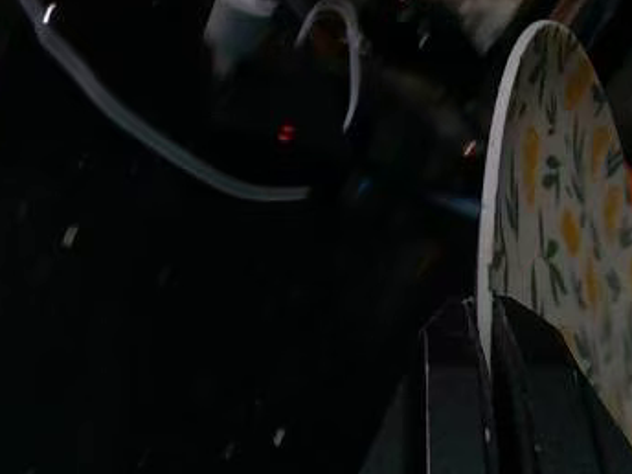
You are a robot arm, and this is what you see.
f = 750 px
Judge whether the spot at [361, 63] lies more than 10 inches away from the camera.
yes

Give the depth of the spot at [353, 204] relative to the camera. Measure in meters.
about 0.467 meters

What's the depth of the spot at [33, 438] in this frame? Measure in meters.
about 0.255 meters

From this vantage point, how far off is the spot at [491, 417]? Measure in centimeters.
about 8.4 centimeters

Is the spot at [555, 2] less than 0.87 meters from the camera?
yes

